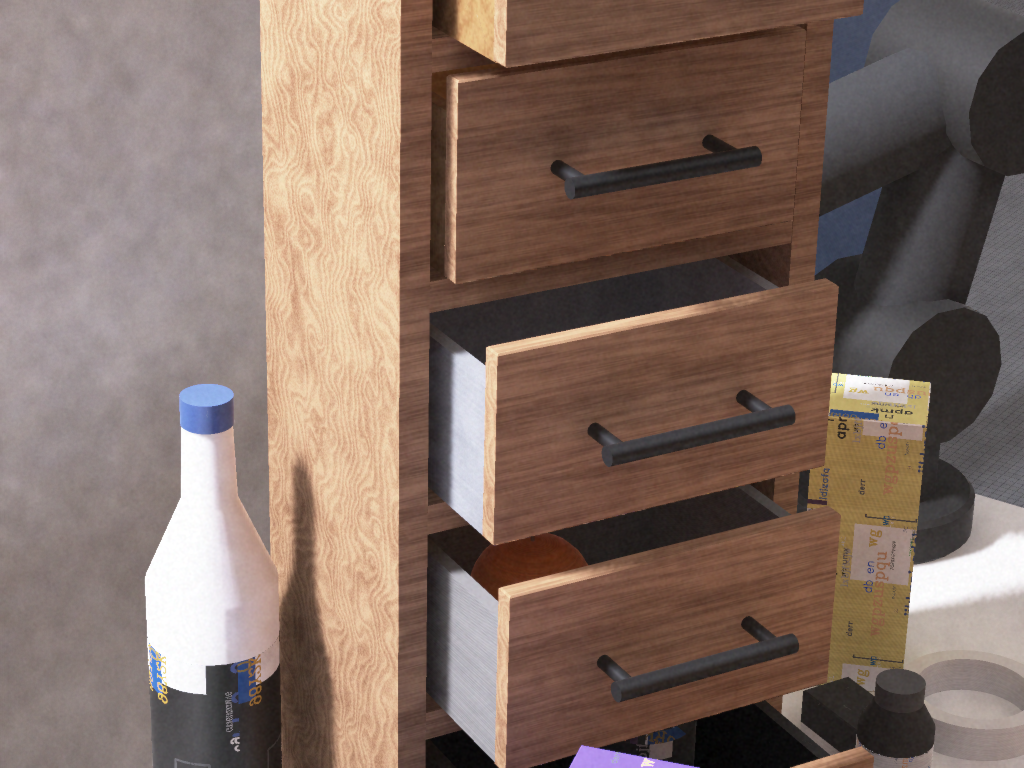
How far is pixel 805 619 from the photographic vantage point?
57.03 inches

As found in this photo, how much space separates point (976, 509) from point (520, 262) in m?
0.762

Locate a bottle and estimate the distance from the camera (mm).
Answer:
(897, 722), 1568 mm

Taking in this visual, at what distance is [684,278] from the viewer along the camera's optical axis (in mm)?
1512

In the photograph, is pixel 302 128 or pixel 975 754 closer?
pixel 302 128

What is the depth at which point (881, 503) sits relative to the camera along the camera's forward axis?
5.553 feet

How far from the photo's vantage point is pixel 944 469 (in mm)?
1981

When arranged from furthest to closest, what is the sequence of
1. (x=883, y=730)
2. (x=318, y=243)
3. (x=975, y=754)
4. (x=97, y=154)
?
1. (x=97, y=154)
2. (x=975, y=754)
3. (x=883, y=730)
4. (x=318, y=243)

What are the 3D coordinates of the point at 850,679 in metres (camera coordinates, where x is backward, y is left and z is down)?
(-1.717, -0.223, 0.195)

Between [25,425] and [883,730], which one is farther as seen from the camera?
[25,425]

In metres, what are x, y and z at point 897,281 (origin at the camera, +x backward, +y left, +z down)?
(-1.861, -0.275, -0.073)

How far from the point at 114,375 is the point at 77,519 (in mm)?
109

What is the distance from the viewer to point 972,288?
4.009m

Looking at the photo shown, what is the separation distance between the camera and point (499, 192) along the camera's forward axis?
1.318 m

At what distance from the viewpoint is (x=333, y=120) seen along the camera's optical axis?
4.457 ft

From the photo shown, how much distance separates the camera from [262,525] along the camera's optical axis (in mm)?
2104

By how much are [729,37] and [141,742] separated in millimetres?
917

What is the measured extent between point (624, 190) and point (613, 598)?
0.215 m
